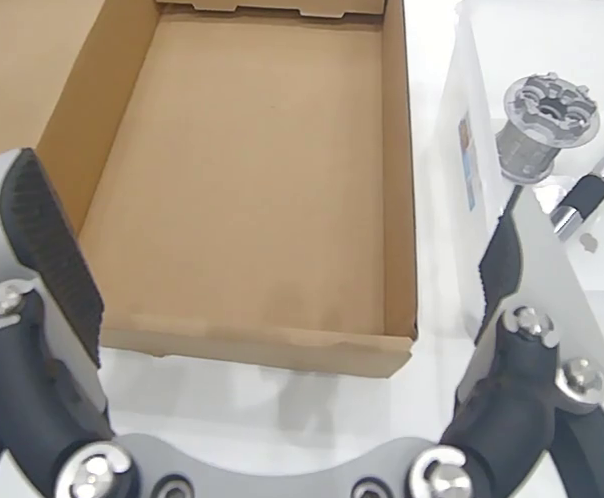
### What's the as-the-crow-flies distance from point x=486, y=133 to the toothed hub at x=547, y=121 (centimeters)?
6.6

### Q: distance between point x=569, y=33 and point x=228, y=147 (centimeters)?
24.7

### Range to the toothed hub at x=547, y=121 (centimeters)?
30.1

